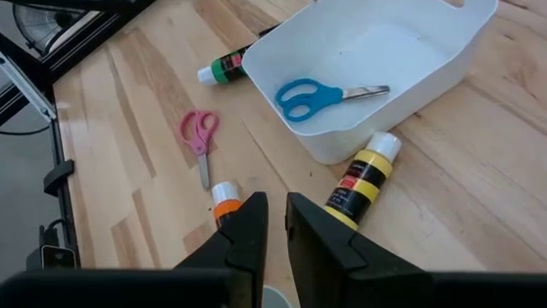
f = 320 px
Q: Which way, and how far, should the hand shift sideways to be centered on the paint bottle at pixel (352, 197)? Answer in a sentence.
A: Taken left-right from the claw, the paint bottle at pixel (352, 197) is located 79 mm to the right.
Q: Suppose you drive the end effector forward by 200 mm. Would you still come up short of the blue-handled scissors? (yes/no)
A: Yes.
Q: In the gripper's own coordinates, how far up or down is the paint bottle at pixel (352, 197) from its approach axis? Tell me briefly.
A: Move the gripper 78 mm down.
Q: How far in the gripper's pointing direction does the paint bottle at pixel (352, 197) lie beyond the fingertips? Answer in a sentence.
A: Moving straight along its axis, the tool tip reaches the level of the paint bottle at pixel (352, 197) after 147 mm.
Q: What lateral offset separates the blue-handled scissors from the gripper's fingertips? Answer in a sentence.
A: The side offset from the fingertips to the blue-handled scissors works out to 79 mm to the right.
